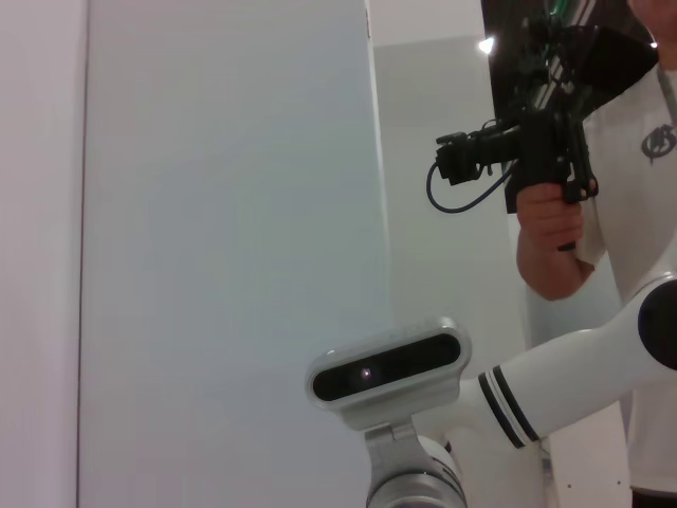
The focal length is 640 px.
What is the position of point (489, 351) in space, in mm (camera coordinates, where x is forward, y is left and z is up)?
(1861, -453, -273)

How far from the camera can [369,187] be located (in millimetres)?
810

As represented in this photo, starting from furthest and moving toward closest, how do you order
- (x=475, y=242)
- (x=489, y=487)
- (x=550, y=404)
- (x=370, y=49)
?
(x=475, y=242) > (x=489, y=487) > (x=370, y=49) > (x=550, y=404)

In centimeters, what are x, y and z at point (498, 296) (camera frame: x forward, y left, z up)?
(190.3, -49.2, -11.7)

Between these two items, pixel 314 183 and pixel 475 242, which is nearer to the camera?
pixel 314 183

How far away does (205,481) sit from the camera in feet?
2.510

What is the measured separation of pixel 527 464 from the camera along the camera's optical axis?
1785 mm

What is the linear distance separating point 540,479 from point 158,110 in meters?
1.480

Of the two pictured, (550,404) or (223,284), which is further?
(223,284)

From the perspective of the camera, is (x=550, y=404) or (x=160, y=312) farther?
(x=160, y=312)

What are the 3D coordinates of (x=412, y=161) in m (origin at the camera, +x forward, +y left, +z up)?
(2.008, -0.250, 0.299)

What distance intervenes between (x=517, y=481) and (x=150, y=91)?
143.1 centimetres

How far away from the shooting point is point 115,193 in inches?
32.67

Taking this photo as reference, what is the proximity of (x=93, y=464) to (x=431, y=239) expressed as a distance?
1.360 m

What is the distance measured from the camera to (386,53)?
2.050m

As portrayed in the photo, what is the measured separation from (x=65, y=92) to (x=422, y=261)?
131.3 cm

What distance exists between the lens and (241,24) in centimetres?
85.6

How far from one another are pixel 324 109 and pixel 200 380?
37.4 cm

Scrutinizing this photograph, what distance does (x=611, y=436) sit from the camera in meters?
1.712

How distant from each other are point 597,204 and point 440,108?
105.3 centimetres

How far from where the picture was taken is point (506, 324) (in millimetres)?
1875

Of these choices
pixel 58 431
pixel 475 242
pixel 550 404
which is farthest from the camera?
pixel 475 242

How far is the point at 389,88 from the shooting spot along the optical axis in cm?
203.8
